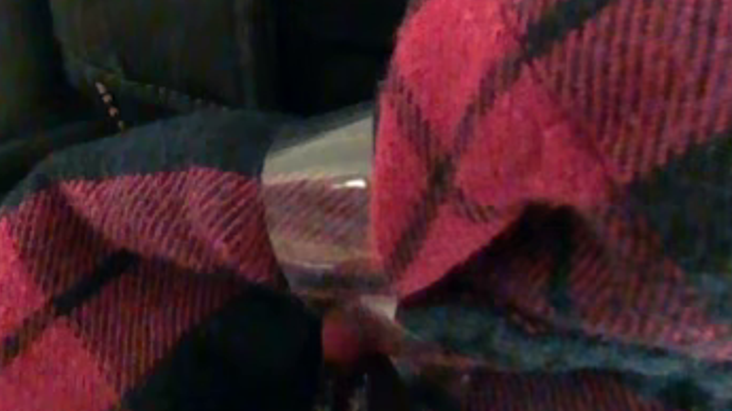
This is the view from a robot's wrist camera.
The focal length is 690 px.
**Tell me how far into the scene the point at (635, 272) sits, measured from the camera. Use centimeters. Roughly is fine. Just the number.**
7

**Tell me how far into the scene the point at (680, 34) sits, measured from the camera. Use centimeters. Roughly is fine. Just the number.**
6

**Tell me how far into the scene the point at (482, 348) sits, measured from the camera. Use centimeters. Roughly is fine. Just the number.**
9

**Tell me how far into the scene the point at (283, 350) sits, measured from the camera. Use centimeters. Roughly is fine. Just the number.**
10

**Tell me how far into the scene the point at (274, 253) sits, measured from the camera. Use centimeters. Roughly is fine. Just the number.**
9

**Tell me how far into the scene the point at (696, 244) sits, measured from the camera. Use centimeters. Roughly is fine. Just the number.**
7

